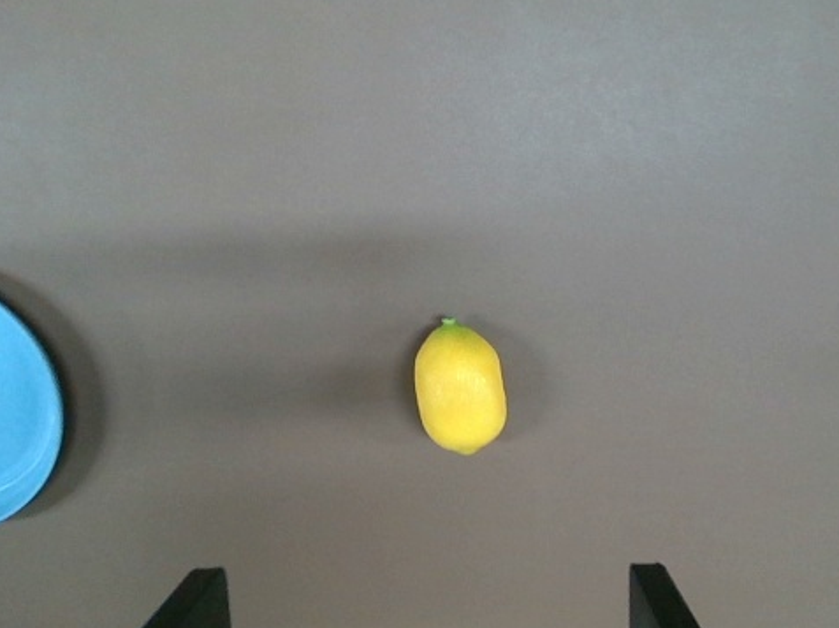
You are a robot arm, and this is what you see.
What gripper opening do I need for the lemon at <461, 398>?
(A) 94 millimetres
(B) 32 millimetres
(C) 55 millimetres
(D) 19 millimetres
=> C
